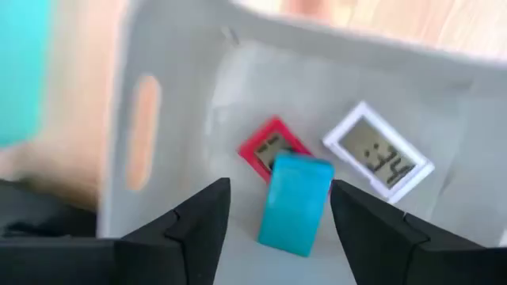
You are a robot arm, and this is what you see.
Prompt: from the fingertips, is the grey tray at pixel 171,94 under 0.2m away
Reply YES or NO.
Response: YES

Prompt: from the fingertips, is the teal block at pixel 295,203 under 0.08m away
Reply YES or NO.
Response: YES

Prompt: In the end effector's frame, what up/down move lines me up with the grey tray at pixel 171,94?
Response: 0.027m up

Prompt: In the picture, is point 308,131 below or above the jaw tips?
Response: above

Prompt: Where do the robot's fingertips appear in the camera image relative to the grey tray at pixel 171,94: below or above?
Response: below

